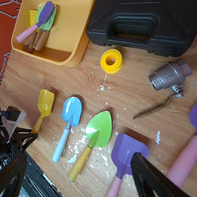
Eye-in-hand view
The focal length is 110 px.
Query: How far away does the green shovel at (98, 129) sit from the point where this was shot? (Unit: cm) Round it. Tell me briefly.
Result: The z-distance from the camera to the green shovel at (98, 129) is 33 centimetres.
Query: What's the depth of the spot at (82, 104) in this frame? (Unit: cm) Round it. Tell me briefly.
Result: The spot at (82, 104) appears at a camera distance of 36 centimetres.
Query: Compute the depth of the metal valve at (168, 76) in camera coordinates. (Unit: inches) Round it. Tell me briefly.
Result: The distance between the lens and the metal valve at (168, 76) is 10 inches.
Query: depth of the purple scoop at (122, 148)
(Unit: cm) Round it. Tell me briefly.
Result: Relative to the camera, the purple scoop at (122, 148) sits at a depth of 30 centimetres.
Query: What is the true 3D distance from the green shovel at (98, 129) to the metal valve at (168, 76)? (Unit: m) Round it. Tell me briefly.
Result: The distance from the green shovel at (98, 129) to the metal valve at (168, 76) is 0.20 metres.
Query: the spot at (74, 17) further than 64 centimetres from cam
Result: No
